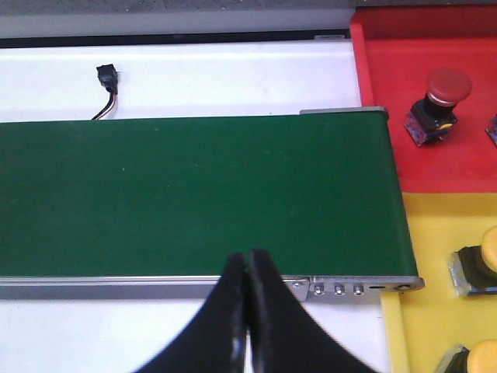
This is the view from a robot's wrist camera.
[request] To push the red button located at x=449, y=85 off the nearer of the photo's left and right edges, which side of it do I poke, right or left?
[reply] left
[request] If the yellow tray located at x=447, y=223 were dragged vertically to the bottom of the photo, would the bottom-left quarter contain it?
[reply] no
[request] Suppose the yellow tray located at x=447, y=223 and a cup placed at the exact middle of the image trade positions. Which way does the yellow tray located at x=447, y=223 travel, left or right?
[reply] left
